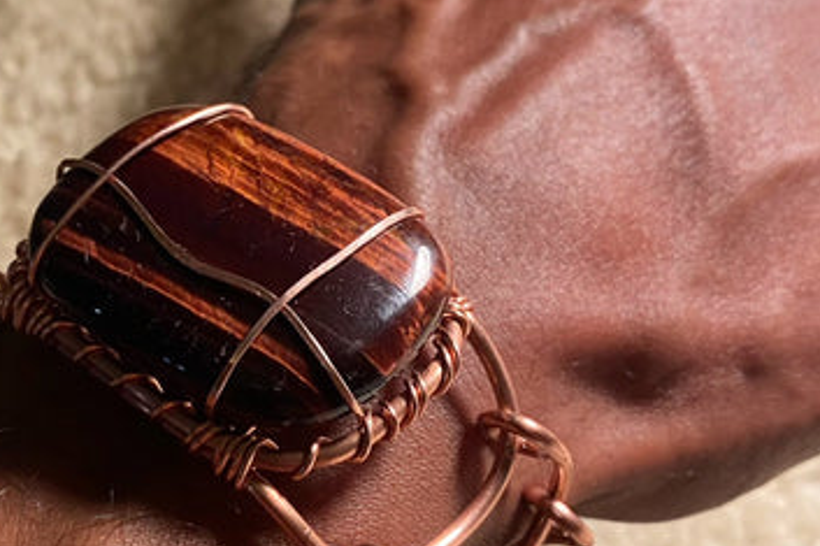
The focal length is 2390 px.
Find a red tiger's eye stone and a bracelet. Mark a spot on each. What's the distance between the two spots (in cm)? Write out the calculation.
Red tiger's eye stone: pixel (238, 263), depth ~ 25.5 cm
Bracelet: pixel (277, 351), depth ~ 25.2 cm
Offset across the image ~ 1.0 cm
Depth offset = 25.5 - 25.2 = 0.3 cm
Straight-line distance = sqrt(offset across the image**2 + depth offset**2) = sqrt(1.0**2 + 0.3**2) = 1.0 cm
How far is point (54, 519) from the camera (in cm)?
26.5
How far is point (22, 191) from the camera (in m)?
0.350
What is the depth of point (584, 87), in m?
0.313
